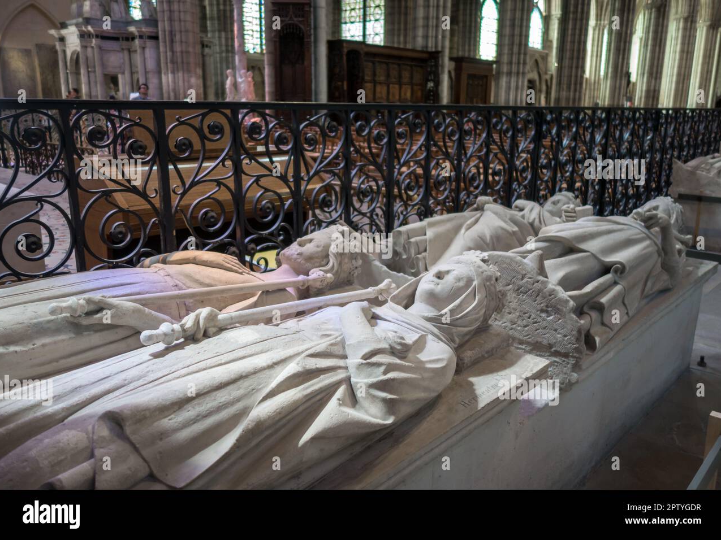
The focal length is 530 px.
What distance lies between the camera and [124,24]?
12.8 m

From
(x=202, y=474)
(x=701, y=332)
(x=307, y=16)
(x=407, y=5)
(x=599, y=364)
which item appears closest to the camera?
(x=202, y=474)

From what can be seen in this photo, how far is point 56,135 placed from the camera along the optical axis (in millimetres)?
11674

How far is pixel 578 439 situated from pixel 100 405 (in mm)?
2286

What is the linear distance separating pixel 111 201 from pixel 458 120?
8.87 feet

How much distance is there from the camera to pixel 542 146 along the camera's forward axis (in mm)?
5393

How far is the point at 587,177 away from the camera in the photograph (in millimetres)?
6071

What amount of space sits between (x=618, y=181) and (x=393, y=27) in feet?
44.4

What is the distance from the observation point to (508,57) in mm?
15301

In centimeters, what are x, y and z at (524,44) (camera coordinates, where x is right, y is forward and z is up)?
(476, 1531, 656)

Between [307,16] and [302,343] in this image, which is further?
[307,16]

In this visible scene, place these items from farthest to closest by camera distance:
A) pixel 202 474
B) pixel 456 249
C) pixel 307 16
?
pixel 307 16
pixel 456 249
pixel 202 474

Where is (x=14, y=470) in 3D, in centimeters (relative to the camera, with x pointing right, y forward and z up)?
(-82, 126, -48)

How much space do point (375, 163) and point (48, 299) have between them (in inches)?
98.3

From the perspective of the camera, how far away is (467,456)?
6.42ft

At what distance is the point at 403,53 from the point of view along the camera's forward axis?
14.4 meters

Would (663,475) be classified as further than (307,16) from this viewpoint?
No

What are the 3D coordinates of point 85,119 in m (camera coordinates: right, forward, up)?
(-4.65, 8.93, 2.55)

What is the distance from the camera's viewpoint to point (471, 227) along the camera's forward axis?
3.49 metres

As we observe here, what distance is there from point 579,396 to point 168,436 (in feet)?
6.64

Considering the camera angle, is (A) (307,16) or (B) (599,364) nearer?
(B) (599,364)

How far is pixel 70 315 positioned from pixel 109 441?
68 centimetres

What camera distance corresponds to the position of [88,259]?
5101 mm
